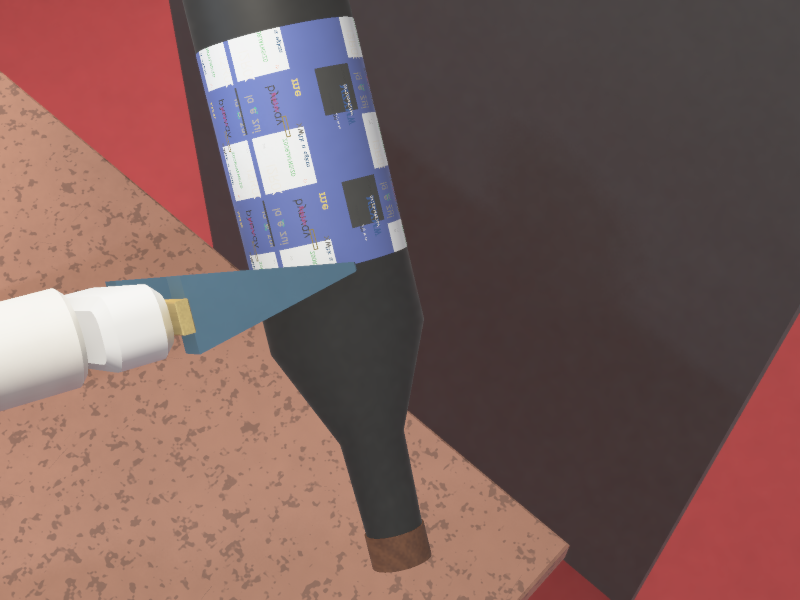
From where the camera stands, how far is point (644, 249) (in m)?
1.132

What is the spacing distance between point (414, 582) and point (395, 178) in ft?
1.852

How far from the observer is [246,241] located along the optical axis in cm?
60.9

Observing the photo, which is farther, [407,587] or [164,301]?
[407,587]

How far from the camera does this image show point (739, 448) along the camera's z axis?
184.0 centimetres

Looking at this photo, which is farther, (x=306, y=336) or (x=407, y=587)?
(x=407, y=587)

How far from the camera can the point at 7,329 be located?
536mm

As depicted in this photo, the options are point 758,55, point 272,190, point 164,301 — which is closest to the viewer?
point 164,301

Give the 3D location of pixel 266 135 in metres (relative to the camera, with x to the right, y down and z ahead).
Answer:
(-0.060, -0.074, 0.584)

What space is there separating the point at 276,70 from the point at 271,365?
1.455ft

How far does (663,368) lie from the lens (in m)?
1.241

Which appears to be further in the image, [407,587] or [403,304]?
[407,587]

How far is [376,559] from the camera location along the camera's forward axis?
0.633 metres

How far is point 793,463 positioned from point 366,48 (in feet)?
3.128

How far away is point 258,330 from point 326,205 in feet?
1.424

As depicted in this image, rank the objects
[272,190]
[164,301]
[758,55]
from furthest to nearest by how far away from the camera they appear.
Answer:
[758,55] → [272,190] → [164,301]

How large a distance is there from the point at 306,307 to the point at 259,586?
37.2 centimetres

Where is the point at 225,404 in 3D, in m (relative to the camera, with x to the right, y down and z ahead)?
(-0.130, 0.078, 0.975)

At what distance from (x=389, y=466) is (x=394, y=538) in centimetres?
3.5

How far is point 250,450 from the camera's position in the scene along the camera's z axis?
95.7cm

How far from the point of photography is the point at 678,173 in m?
1.029

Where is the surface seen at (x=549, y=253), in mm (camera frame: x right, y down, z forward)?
(143, -45, 1250)

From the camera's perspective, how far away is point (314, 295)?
23.26 inches
